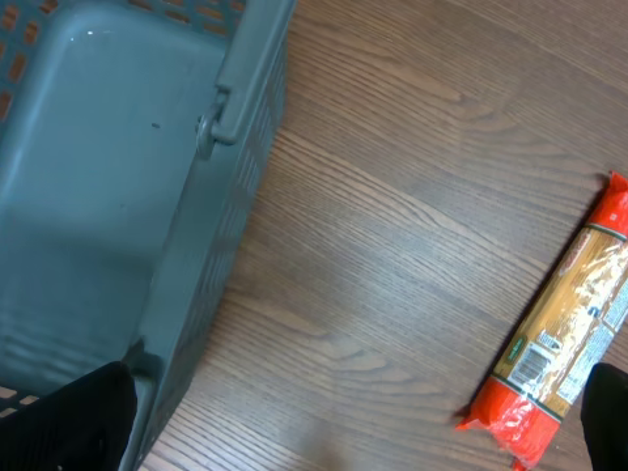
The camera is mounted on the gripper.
Seen from the camera, of pixel (28, 444) and pixel (425, 148) the further one is pixel (425, 148).
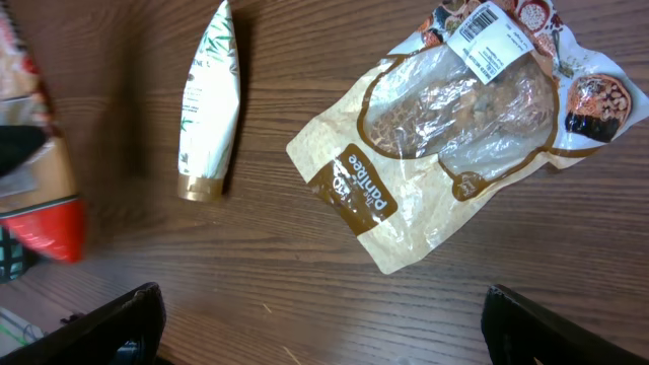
Seen from the camera, of pixel (541, 201) and pixel (294, 99) the further one is pixel (294, 99).
